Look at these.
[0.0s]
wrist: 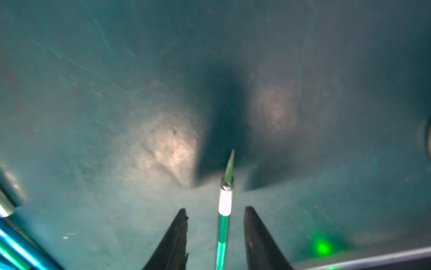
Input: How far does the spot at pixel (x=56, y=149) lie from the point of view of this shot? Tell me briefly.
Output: It's roughly 10.0 cm from the lens.
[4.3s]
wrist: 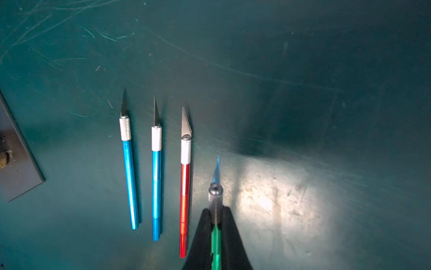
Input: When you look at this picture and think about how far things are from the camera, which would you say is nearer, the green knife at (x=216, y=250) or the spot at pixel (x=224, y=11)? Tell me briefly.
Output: It looks like the green knife at (x=216, y=250) is nearer.
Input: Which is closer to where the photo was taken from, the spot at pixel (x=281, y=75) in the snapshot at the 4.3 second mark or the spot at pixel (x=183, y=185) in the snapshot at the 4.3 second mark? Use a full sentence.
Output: The spot at pixel (x=281, y=75) in the snapshot at the 4.3 second mark is the nearer one.
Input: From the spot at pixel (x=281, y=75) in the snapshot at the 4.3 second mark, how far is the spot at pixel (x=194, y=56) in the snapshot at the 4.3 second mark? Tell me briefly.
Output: Approximately 6.2 cm.
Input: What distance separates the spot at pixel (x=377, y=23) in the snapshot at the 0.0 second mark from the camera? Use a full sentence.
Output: The camera is 6.9 cm from the spot at pixel (x=377, y=23) in the snapshot at the 0.0 second mark.
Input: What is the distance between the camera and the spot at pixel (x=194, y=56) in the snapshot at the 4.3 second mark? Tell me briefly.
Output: I'd estimate 11.7 cm.
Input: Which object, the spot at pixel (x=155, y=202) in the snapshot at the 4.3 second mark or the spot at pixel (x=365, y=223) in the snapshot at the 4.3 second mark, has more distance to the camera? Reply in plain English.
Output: The spot at pixel (x=155, y=202) in the snapshot at the 4.3 second mark, by depth.
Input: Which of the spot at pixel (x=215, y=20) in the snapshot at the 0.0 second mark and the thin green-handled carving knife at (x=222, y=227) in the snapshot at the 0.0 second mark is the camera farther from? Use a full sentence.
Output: I'd go with the thin green-handled carving knife at (x=222, y=227) in the snapshot at the 0.0 second mark.
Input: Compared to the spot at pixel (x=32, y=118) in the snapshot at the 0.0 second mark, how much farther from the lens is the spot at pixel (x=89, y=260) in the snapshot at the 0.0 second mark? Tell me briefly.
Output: Close to 6.1 cm.
